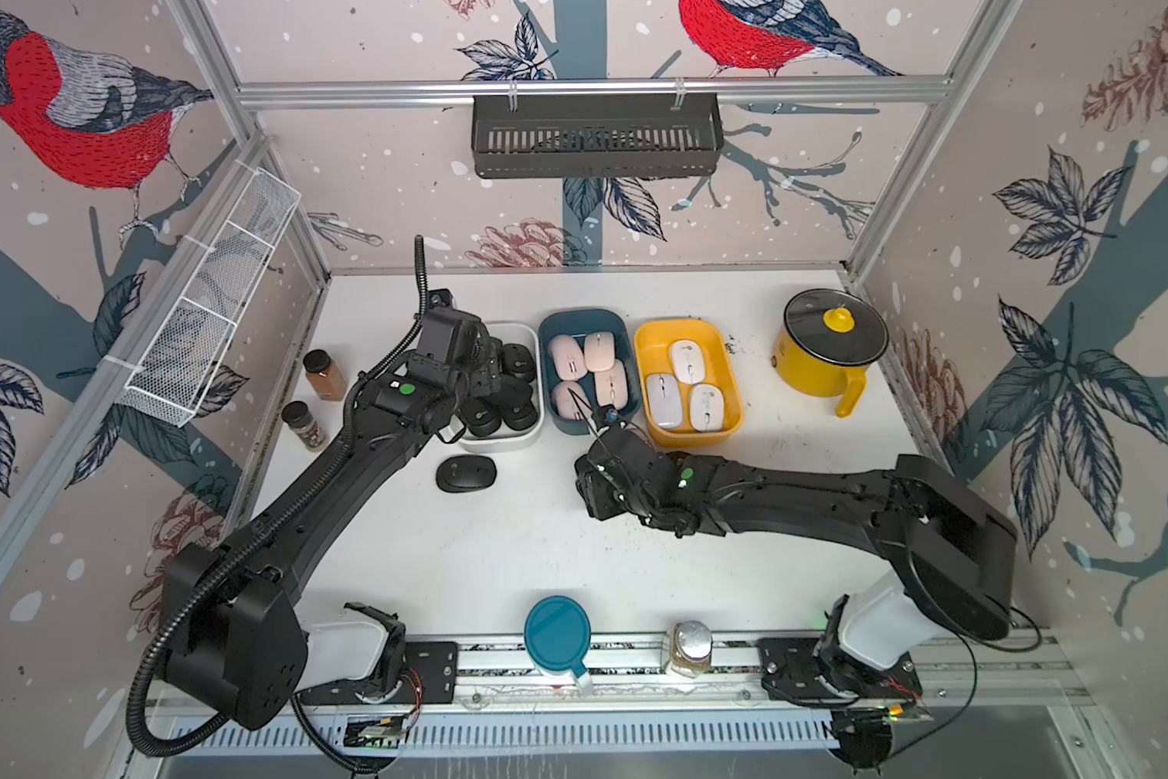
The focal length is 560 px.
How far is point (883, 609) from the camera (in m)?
0.550
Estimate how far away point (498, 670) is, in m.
0.759
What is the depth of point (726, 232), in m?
1.215
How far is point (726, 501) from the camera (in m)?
0.580
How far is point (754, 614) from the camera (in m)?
0.794
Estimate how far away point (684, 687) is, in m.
0.740
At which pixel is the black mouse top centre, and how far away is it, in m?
(518, 413), 0.972 m
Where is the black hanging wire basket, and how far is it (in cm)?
(569, 136), 106.9 cm
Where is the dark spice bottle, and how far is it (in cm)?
(293, 413), 89.3 cm
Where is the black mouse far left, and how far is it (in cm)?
(455, 473), 90.4 cm
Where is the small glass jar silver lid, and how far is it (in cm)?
(692, 641), 67.4 cm
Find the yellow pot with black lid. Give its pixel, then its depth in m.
(825, 342), 0.960 m
